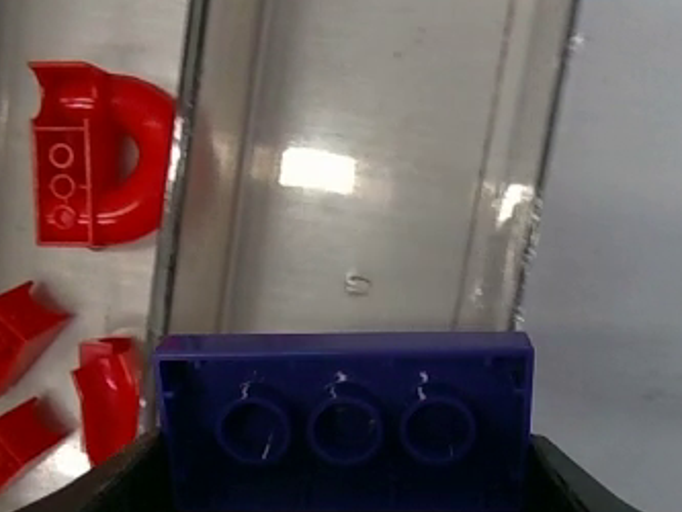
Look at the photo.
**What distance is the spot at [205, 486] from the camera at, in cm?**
13.3cm

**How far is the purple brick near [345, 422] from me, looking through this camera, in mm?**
128mm

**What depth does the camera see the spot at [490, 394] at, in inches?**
4.9in

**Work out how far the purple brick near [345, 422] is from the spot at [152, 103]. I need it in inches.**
5.1in

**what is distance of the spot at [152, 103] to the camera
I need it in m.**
0.225m

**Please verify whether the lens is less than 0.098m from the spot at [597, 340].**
no

